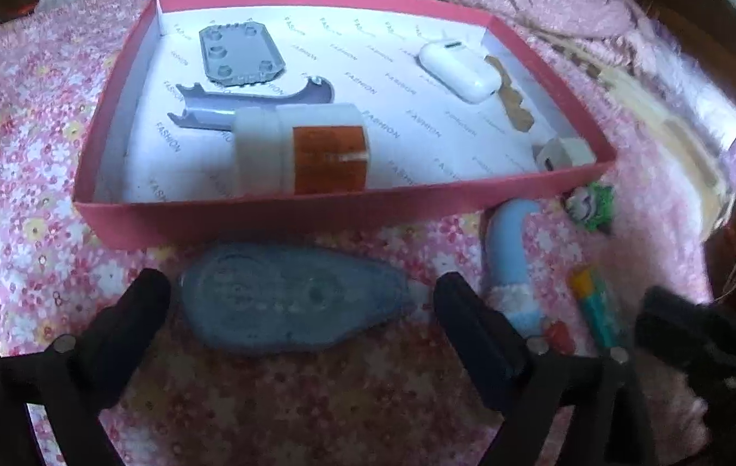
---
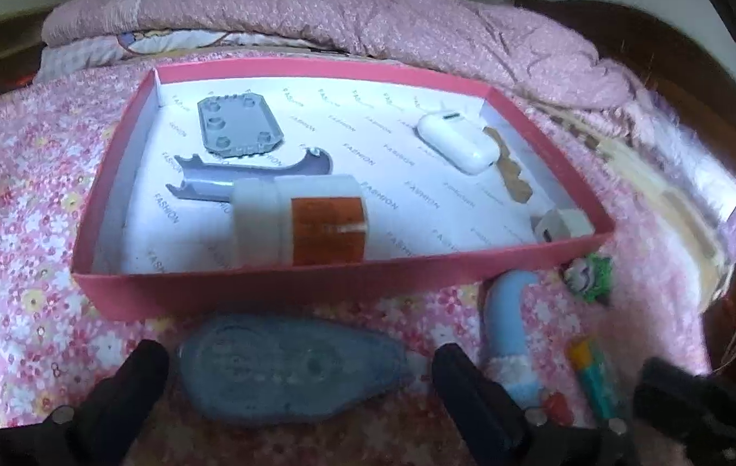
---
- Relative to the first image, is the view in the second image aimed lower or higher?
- higher
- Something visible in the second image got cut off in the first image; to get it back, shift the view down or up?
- up
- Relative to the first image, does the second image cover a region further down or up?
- up
